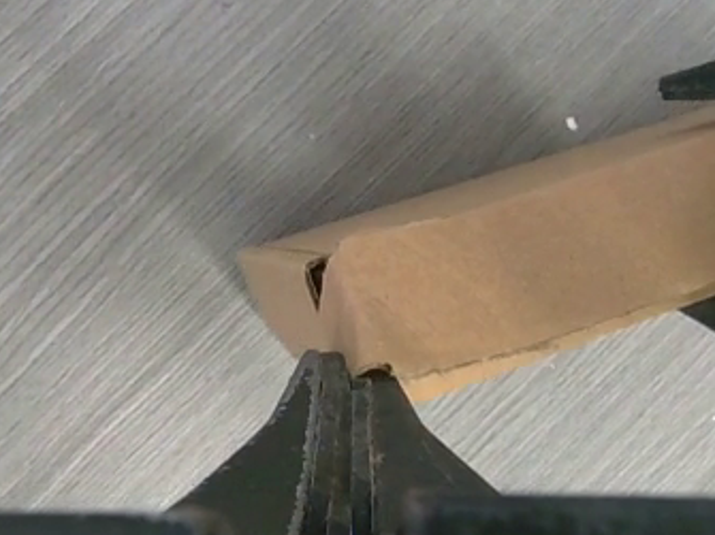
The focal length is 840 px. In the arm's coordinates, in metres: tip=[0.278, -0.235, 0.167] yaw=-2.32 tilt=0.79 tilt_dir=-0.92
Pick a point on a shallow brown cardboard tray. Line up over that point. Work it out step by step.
Shallow brown cardboard tray: at (453, 286)
Spot straight below the gripper: (278, 276)
Offset right in the picture ≈ 0.017 m
Offset up in the picture ≈ 0.016 m
Picture right, in the arm's axes = (cos(yaw), sin(yaw)) = (cos(-2.32), sin(-2.32)) = (-0.681, -0.732)
Picture up, in the arm's axes = (-sin(yaw), cos(yaw)) = (0.732, -0.681)
Move = offset right · picture right + offset up · picture up = 0.017 · (-0.681, -0.732) + 0.016 · (0.732, -0.681) = (0.000, -0.023) m
Goal = tip + move = (0.278, -0.235) + (0.000, -0.023) = (0.278, -0.258) m
Distance to move = √(0.000² + (-0.023)²) = 0.023 m
Lined up already (within 0.02 m)? 0.023 ≥ 0.02, so no
